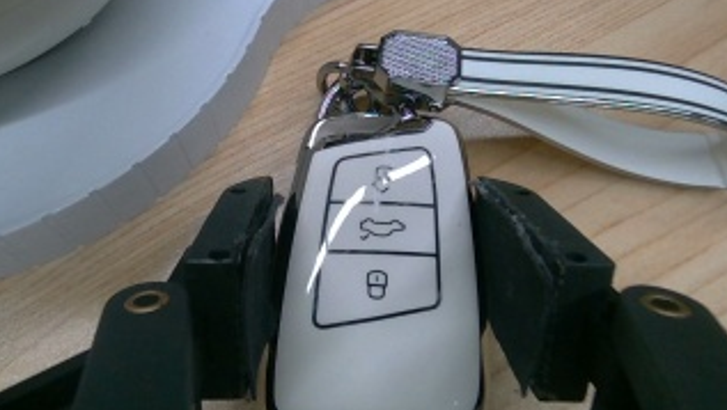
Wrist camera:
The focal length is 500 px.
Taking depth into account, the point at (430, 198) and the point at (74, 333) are 79 mm apart.
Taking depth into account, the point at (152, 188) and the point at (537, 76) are 88 mm apart.
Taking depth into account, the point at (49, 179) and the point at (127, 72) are 32 mm apart.
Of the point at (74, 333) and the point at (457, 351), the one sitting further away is the point at (74, 333).
